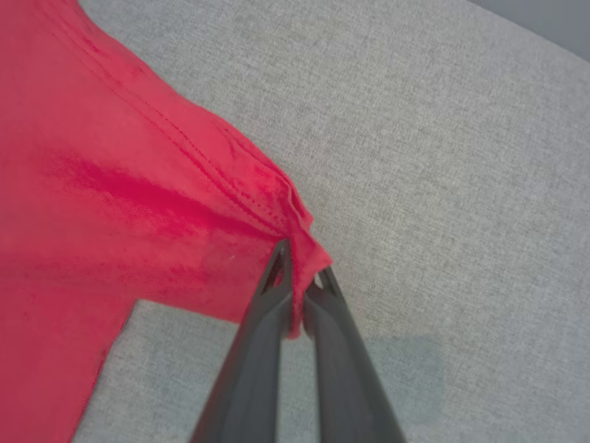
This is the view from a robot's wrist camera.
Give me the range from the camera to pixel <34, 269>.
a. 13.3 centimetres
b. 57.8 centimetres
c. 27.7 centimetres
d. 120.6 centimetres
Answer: a
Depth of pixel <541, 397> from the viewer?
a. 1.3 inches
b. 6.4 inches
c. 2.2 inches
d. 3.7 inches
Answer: b
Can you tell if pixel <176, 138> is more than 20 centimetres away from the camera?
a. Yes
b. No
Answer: b
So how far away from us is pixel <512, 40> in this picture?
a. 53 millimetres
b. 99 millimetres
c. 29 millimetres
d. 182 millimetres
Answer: d
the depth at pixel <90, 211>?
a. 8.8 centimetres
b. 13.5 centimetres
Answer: b
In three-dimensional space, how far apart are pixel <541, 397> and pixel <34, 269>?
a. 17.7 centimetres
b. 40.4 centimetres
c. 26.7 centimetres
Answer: c
